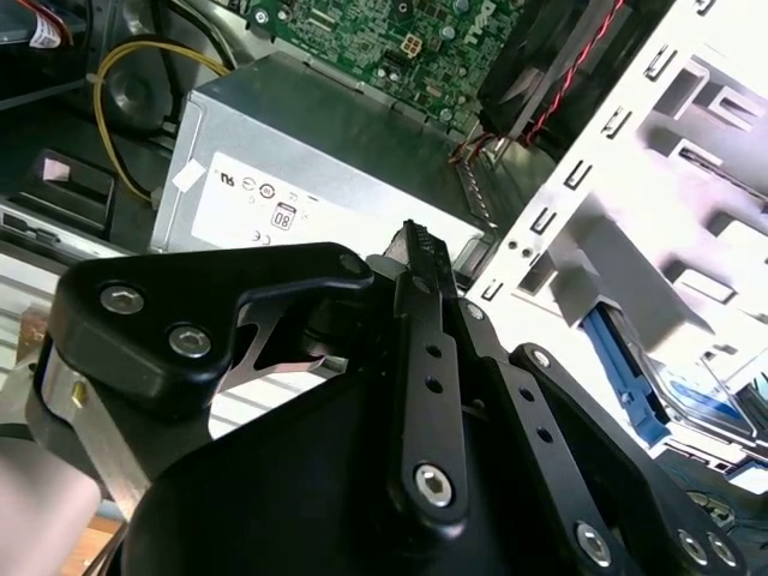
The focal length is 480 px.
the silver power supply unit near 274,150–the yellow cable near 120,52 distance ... 0.15 m
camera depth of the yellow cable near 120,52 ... 0.27 m
